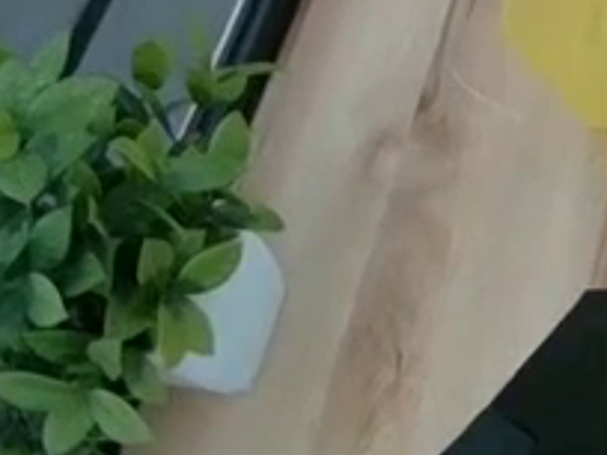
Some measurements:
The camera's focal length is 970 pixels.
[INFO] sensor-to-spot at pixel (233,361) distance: 408 mm.
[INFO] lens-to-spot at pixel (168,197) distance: 358 mm.
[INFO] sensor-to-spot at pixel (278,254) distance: 454 mm.
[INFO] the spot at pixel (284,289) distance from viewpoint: 441 mm.
